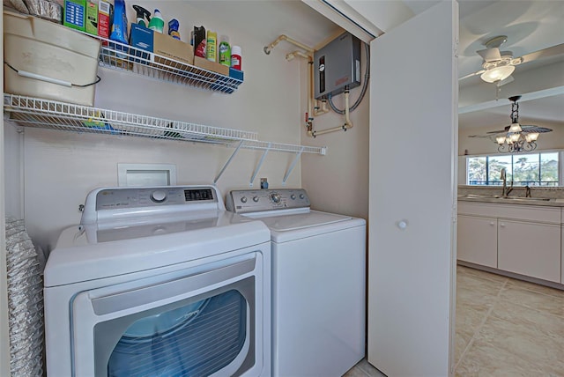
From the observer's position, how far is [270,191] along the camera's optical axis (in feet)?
5.91

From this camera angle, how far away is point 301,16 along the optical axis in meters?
1.71

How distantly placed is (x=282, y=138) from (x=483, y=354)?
223 centimetres

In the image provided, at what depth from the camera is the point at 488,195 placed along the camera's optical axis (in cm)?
413

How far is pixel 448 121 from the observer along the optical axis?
3.69 ft

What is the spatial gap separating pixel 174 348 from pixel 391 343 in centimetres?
123

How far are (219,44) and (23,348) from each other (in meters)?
1.74

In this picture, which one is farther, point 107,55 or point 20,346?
point 107,55

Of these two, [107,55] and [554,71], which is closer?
[107,55]

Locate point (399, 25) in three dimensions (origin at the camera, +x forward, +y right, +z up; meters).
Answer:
(1.30, 0.67, 0.92)

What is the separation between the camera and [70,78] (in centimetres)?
91

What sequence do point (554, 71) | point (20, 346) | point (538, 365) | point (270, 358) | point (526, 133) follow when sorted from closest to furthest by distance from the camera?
point (20, 346), point (270, 358), point (538, 365), point (554, 71), point (526, 133)

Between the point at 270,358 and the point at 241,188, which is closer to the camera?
the point at 270,358

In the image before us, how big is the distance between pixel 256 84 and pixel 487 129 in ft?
18.6

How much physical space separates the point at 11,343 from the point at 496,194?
5.64 metres

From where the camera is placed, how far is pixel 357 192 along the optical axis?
5.84 feet

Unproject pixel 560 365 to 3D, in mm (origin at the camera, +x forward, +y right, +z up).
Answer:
(1506, 1824, -1161)

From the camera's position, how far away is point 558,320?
6.58 ft

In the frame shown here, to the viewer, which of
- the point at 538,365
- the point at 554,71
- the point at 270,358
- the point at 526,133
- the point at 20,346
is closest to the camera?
the point at 20,346

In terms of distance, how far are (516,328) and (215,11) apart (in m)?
3.43

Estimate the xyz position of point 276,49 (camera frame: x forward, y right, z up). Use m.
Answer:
(2.06, -0.05, 1.24)

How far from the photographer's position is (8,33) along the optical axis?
799 millimetres

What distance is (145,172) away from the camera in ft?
4.84
